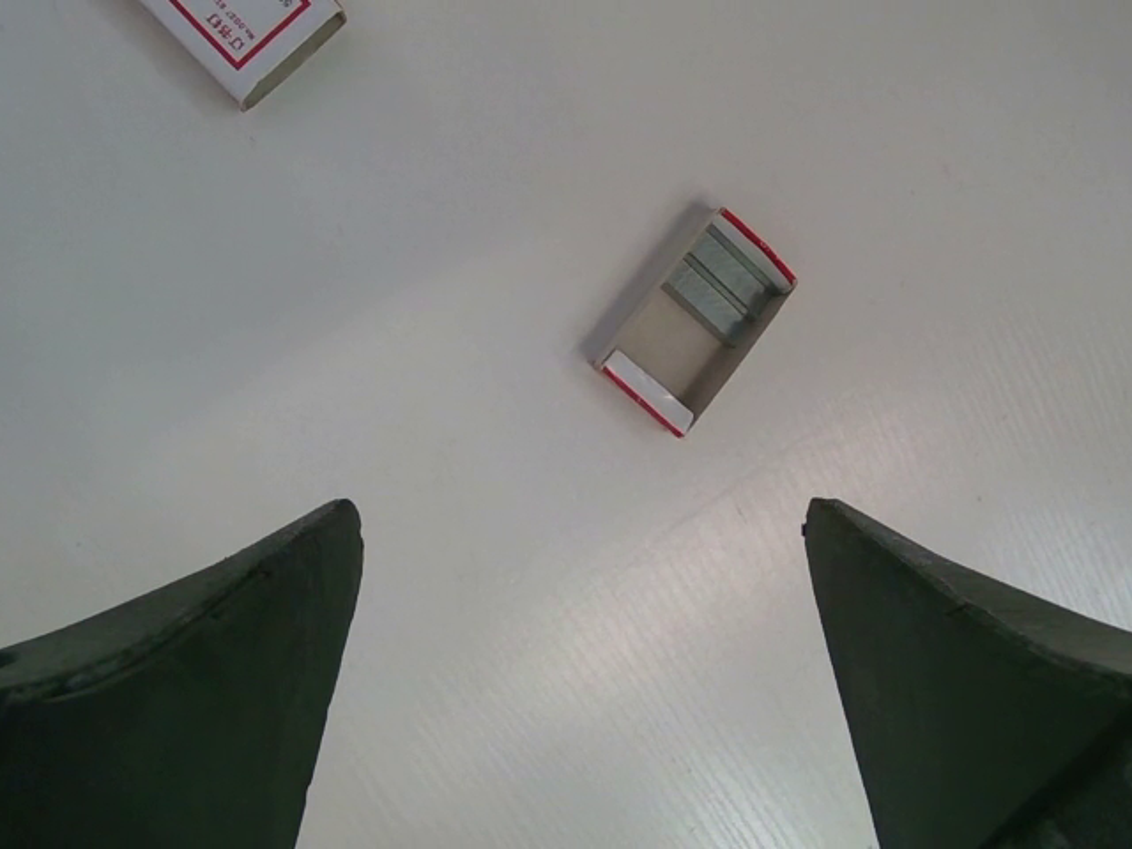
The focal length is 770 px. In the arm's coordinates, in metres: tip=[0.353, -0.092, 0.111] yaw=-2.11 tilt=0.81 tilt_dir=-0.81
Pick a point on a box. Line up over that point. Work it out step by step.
Box: at (683, 340)
Where the gripper would land: (500, 452)
Error right in the image ≈ 0.062 m
Error up in the image ≈ 0.036 m
Image right, in the arm's axes = (cos(yaw), sin(yaw)) = (cos(-2.11), sin(-2.11)) = (-0.513, -0.858)
Image up, in the arm's axes = (-sin(yaw), cos(yaw)) = (0.858, -0.513)
Move = error right × image right + error up × image up = 0.062 × (-0.513, -0.858) + 0.036 × (0.858, -0.513) = (-0.001, -0.072) m
Goal = tip + move = (0.353, -0.092) + (-0.001, -0.072) = (0.352, -0.164) m
Distance to move = √((-0.001)² + (-0.072)²) = 0.072 m
Lined up before the move (within 0.02 m)? 0.072 ≥ 0.02, so no
